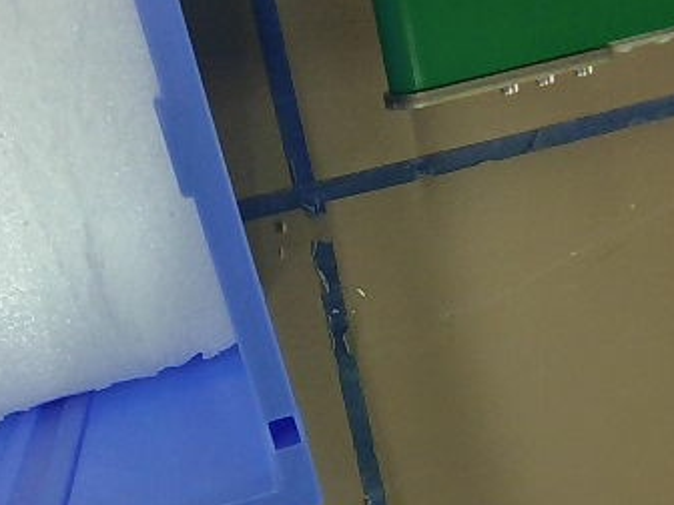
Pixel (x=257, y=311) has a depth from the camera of 28.1 centimeters.
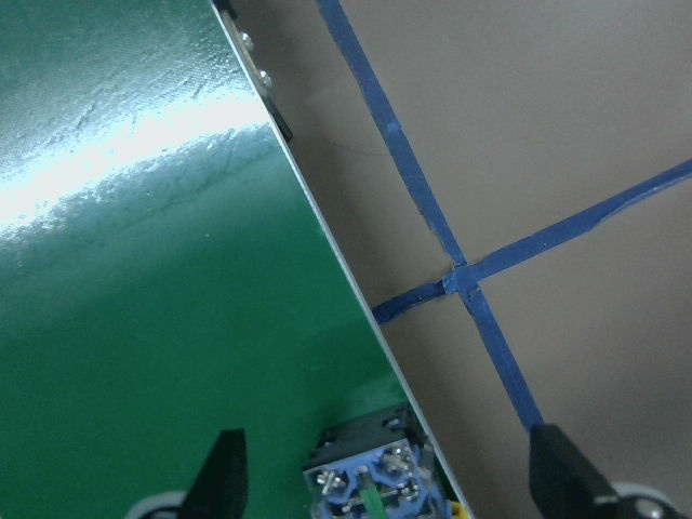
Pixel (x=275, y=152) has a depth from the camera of 17.5 centimeters.
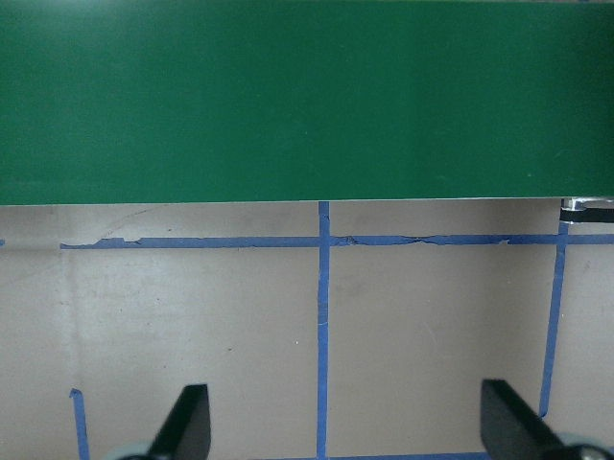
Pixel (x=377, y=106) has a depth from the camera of 33.9 centimeters.
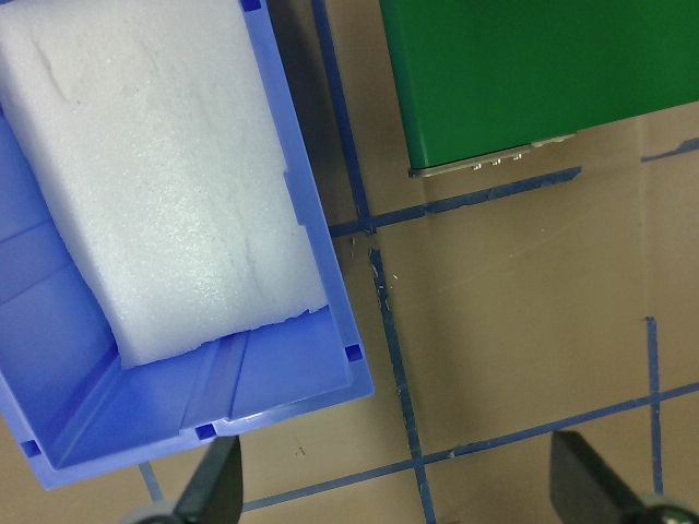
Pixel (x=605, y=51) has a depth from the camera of 32.4 centimeters.
